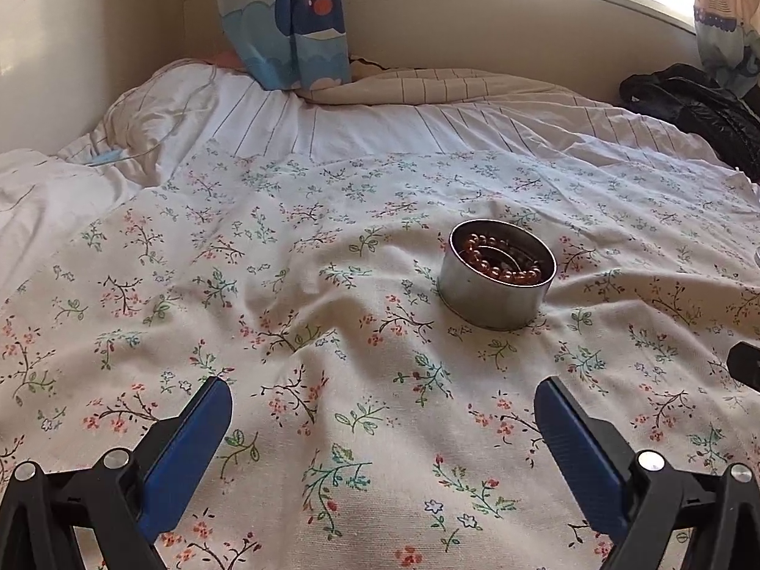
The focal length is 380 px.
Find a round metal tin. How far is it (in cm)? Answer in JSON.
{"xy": [497, 281], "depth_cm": 27.6}
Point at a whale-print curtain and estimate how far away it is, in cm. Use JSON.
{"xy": [286, 7], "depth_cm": 75.6}
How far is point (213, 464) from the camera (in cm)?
18.0
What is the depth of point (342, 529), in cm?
14.2
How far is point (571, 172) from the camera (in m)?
0.566
